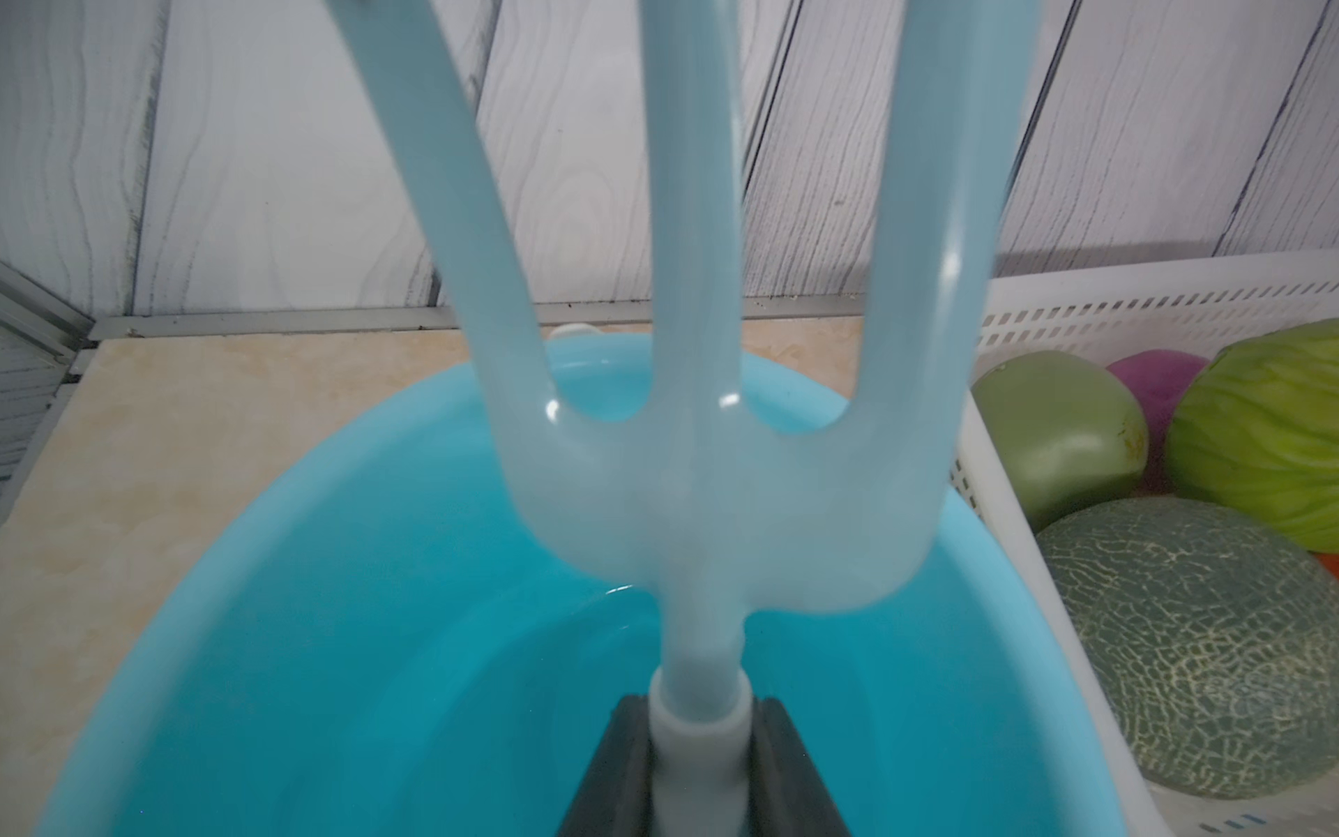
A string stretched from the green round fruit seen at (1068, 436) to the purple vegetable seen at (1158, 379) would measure 3.7 inches.
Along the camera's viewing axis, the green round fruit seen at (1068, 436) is 9.5 inches out.
